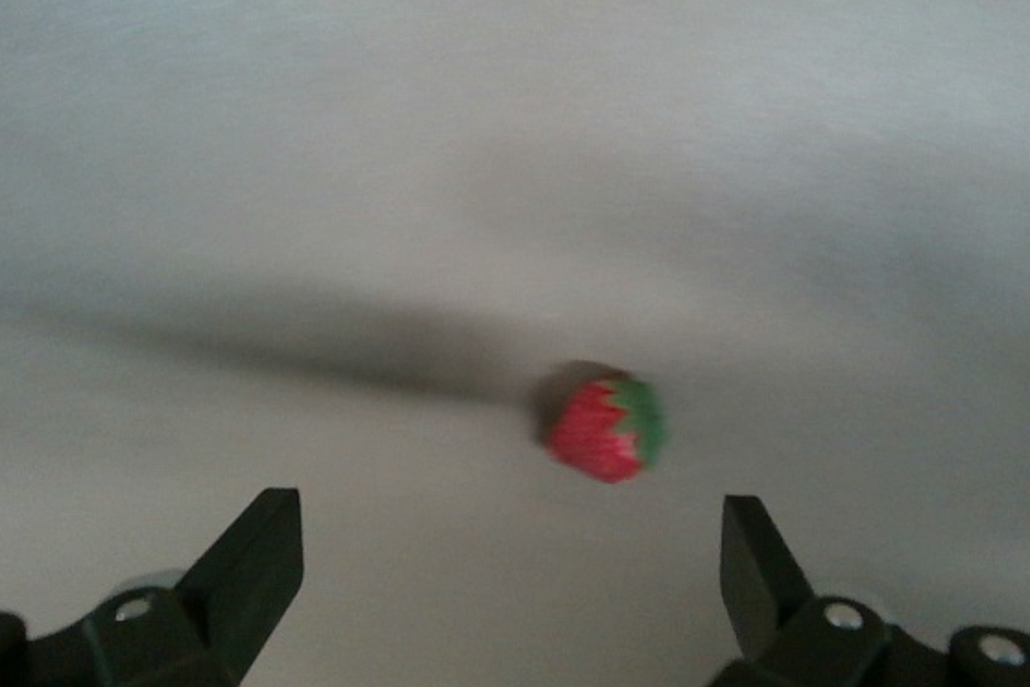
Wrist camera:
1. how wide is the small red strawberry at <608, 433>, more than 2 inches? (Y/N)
N
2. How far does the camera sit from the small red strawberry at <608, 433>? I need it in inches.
8.3 inches
